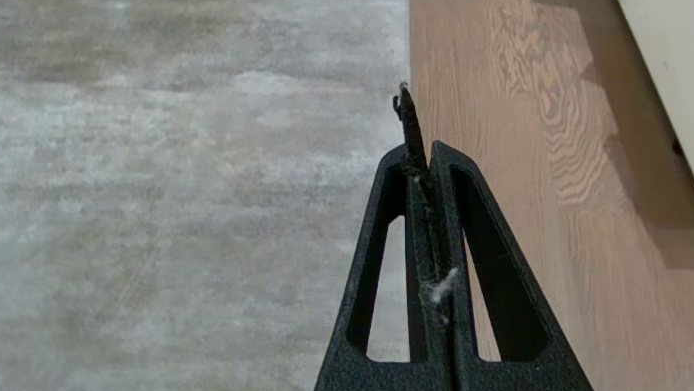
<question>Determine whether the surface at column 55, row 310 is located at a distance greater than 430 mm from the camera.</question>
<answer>Yes.</answer>
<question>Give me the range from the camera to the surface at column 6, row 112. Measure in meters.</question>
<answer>1.362 m.</answer>
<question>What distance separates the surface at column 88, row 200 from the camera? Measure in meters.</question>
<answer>1.195 m.</answer>
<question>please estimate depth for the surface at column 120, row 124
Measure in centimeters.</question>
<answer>133.1 cm.</answer>
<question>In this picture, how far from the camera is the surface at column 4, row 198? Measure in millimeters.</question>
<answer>1202 mm.</answer>
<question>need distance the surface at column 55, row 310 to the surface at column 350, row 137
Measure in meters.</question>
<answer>0.611 m.</answer>
